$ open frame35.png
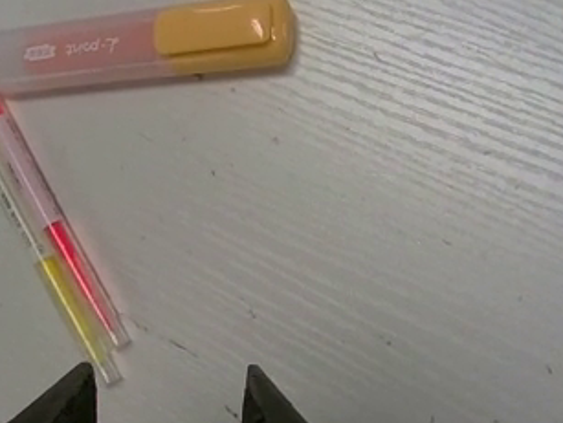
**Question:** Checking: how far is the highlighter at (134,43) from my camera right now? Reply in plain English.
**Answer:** That's 254 mm.

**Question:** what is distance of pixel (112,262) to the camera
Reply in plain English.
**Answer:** It's roughly 265 mm from the lens.

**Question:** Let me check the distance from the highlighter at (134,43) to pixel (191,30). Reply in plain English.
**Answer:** ~22 mm

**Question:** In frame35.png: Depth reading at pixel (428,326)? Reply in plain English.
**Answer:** It's 237 mm away.

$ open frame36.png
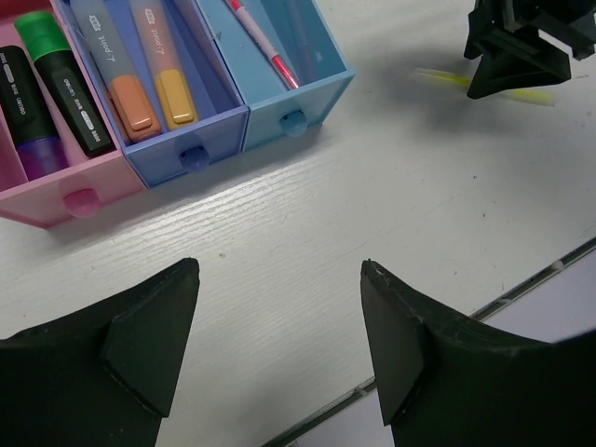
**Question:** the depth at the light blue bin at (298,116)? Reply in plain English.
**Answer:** About 251 mm from the camera.

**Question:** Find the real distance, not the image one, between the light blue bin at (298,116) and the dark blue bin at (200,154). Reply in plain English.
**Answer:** That's roughly 71 mm.

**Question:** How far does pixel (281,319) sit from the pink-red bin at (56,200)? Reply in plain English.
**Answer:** Just about 165 mm.

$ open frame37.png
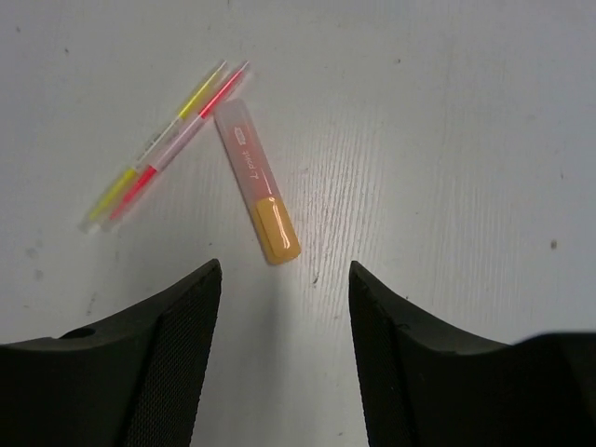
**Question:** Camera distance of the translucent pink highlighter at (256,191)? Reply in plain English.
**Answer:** Approximately 248 mm.

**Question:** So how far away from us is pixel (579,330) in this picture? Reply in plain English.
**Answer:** Pixel (579,330) sits about 274 mm away.

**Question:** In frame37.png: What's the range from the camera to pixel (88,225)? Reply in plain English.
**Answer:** I'd say 248 mm.

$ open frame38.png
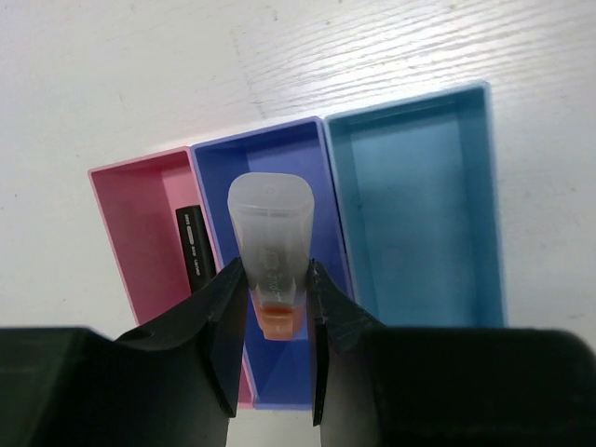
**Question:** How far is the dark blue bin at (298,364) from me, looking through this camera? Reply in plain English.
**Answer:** The camera is 261 mm from the dark blue bin at (298,364).

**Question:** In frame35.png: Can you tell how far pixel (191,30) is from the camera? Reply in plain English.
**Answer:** That's 247 mm.

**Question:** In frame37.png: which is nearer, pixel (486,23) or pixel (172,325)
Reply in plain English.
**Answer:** Pretty sure it's pixel (172,325).

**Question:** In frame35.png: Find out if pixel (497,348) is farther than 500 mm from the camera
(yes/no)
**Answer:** No

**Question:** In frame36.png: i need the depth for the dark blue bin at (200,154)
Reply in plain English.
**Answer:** 236 mm or so.

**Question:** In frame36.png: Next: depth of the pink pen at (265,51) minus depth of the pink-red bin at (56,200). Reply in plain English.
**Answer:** Just about 83 mm.

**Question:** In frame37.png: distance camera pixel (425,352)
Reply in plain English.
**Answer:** I'd say 61 mm.

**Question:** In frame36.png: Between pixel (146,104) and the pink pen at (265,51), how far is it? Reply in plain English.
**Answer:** Roughly 105 mm.

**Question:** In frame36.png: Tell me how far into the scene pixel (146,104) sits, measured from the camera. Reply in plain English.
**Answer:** It's 258 mm away.

